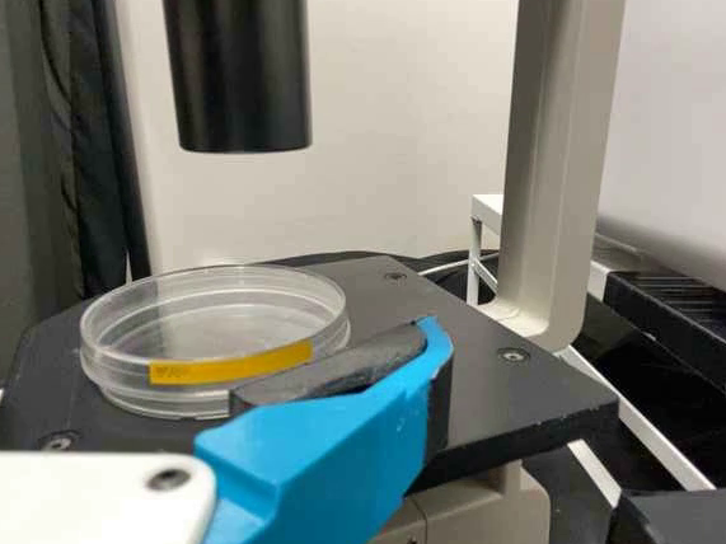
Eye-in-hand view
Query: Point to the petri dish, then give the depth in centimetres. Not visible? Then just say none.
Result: 219,320, 22 centimeters
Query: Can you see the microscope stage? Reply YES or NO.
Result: YES
